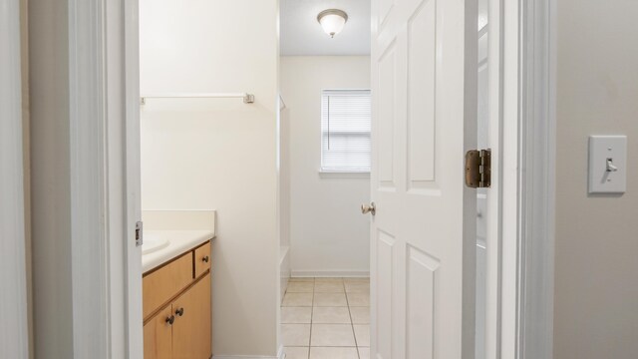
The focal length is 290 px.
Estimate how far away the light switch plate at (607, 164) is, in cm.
53.1
